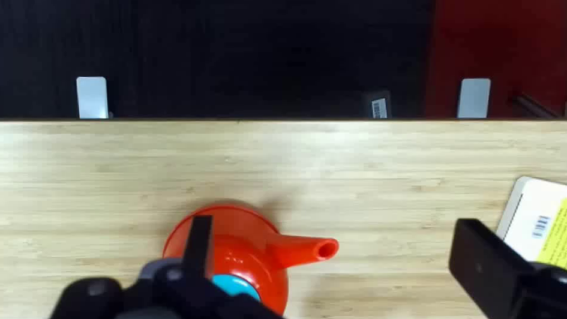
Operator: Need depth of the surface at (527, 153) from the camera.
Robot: 402 millimetres or so.
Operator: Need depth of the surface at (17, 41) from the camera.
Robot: 1178 millimetres or so.
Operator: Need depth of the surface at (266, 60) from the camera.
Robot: 1245 millimetres or so.
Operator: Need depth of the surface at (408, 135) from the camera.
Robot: 389 millimetres or so.
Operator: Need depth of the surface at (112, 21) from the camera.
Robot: 1191 millimetres or so.
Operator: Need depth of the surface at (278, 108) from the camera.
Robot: 1272 millimetres or so.
